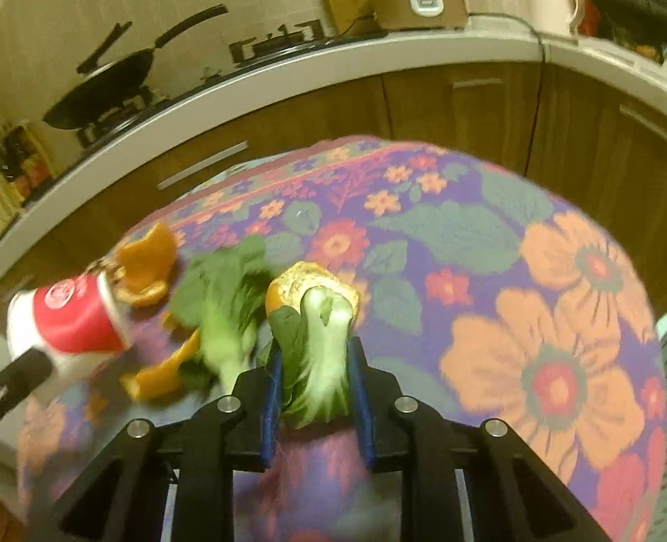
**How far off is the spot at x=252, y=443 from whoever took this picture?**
64 mm

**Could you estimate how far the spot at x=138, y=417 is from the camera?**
155 mm

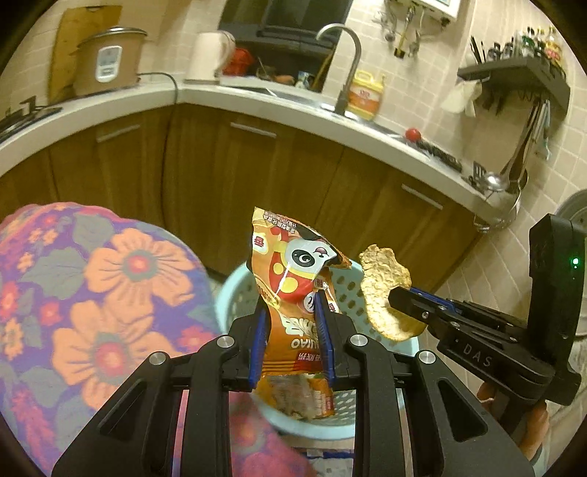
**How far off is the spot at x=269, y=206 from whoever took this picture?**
701 mm

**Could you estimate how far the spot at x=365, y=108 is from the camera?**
841 mm

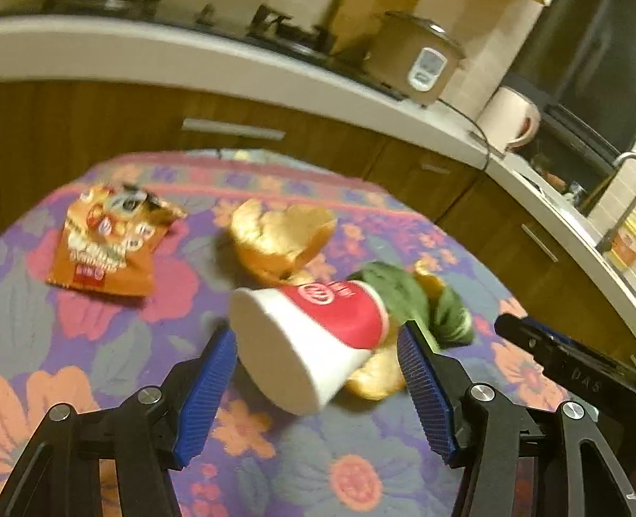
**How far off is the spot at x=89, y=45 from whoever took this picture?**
200 mm

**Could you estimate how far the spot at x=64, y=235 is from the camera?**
166 mm

